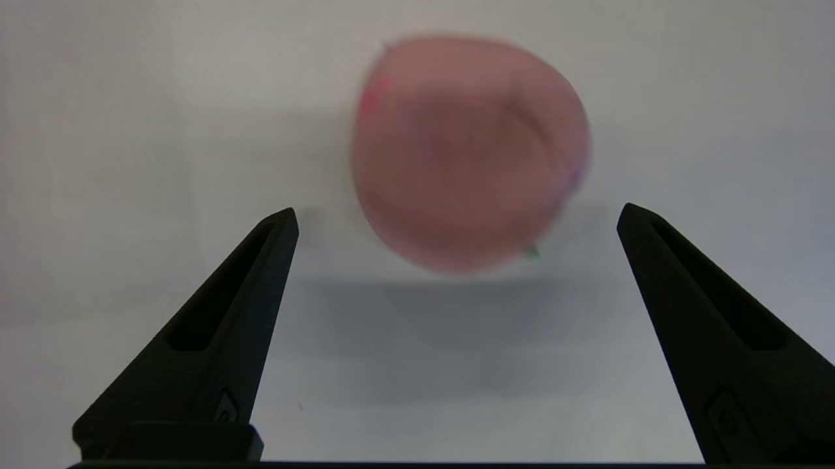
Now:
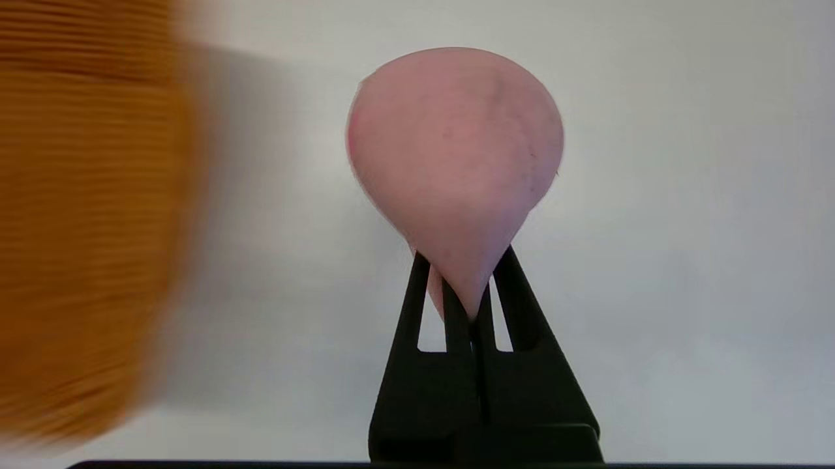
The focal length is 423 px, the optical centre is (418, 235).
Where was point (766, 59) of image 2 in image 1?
out of view
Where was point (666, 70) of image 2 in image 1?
out of view
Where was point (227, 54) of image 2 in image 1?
out of view
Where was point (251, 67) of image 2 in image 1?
out of view
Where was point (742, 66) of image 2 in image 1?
out of view
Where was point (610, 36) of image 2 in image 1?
out of view
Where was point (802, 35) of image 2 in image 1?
out of view
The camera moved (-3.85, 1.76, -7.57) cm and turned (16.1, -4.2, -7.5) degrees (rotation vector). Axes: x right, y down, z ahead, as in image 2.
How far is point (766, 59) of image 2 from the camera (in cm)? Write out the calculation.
In image 1: out of view, so can't triangulate
Depth ≈ 28.8 cm
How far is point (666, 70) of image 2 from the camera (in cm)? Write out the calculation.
In image 1: out of view, so can't triangulate
Depth ≈ 28.5 cm
